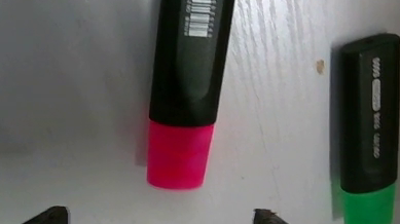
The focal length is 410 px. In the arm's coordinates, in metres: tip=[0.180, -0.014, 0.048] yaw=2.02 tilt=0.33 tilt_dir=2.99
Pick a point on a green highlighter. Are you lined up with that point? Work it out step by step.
Green highlighter: at (366, 127)
Going straight down, the gripper lands at: (147, 169)
Offset right in the image ≈ 0.096 m
Offset up in the image ≈ 0.013 m
Image right, in the arm's axes = (cos(yaw), sin(yaw)) = (cos(2.02), sin(2.02)) = (-0.434, 0.901)
Image up, in the arm's axes = (-sin(yaw), cos(yaw)) = (-0.901, -0.434)
Move = offset right × image right + offset up × image up = 0.096 × (-0.434, 0.901) + 0.013 × (-0.901, -0.434) = (-0.053, 0.081) m
New position = tip + move = (0.180, -0.014) + (-0.053, 0.081) = (0.127, 0.067) m
Distance to move = √((-0.053)² + 0.081²) = 0.097 m
Lined up (within 0.02 m)? 0.097 ≥ 0.02, so no
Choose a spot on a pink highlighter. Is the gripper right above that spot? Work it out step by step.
Pink highlighter: at (182, 44)
Going straight down, the gripper lands at: (147, 169)
Offset right in the image ≈ 0.014 m
Offset up in the image ≈ 0.054 m
Image right, in the arm's axes = (cos(yaw), sin(yaw)) = (cos(2.02), sin(2.02)) = (-0.434, 0.901)
Image up, in the arm's axes = (-sin(yaw), cos(yaw)) = (-0.901, -0.434)
Move = offset right × image right + offset up × image up = 0.014 × (-0.434, 0.901) + 0.054 × (-0.901, -0.434) = (-0.055, -0.011) m
New position = tip + move = (0.180, -0.014) + (-0.055, -0.011) = (0.125, -0.025) m
Distance to move = √((-0.055)² + (-0.011)²) = 0.056 m
Lined up (within 0.02 m)? 0.056 ≥ 0.02, so no
